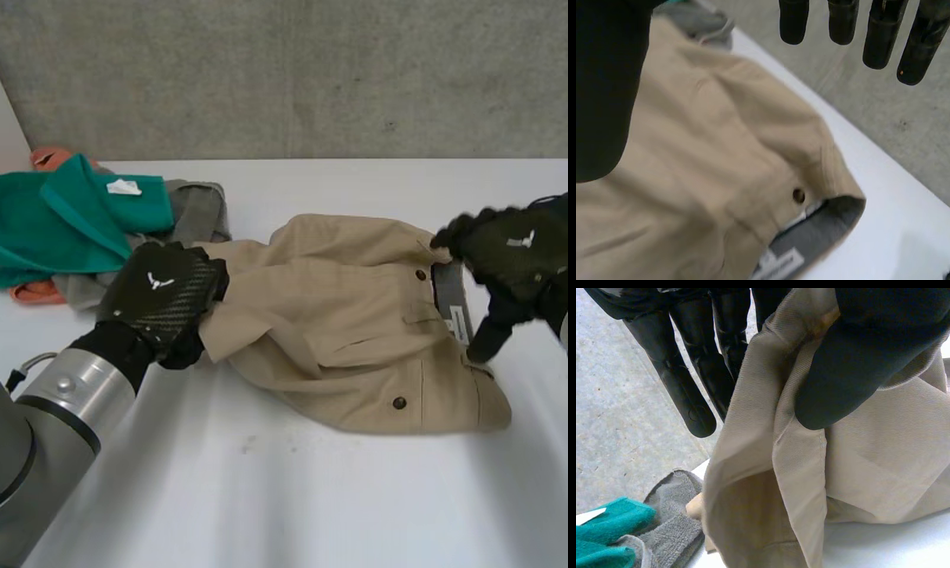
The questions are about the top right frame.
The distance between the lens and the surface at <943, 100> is 23.8 inches.
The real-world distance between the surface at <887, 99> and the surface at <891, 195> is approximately 9.5 inches.
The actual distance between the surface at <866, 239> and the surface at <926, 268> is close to 4.0 inches.
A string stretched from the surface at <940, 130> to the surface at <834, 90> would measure 9.9 inches.
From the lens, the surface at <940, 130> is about 24.2 inches away.
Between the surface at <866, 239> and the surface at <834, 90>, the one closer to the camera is the surface at <866, 239>.
